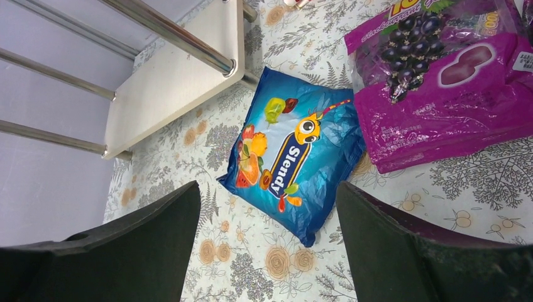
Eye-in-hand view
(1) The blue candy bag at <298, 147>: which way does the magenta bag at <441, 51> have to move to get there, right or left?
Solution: Left.
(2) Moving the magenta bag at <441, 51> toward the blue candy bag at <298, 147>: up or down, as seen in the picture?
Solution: Down.
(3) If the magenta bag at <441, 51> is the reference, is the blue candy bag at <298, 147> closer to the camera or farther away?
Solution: Farther.
